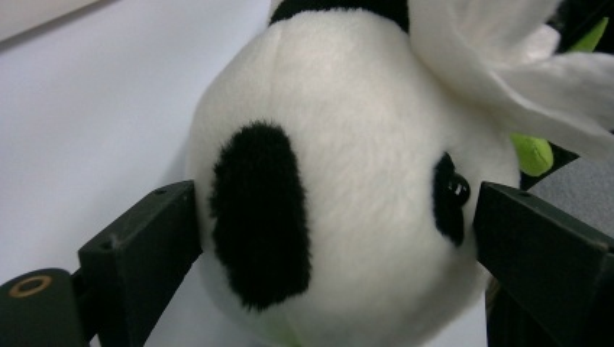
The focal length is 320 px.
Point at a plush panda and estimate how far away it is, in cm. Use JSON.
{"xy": [364, 110], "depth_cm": 8.5}
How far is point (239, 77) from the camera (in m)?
0.093
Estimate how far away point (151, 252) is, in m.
0.071
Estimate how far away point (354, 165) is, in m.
0.082
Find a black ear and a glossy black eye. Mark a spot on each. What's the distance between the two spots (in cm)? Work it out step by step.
Black ear: pixel (261, 237), depth ≈ 8.6 cm
Glossy black eye: pixel (451, 185), depth ≈ 9.0 cm
Gap across the image ≈ 5.6 cm
Depth gap = 9.0 − 8.6 = 0.4 cm
Distance = √(gap across the image² + depth gap²) = √(5.6² + 0.4²) = 5.6 cm
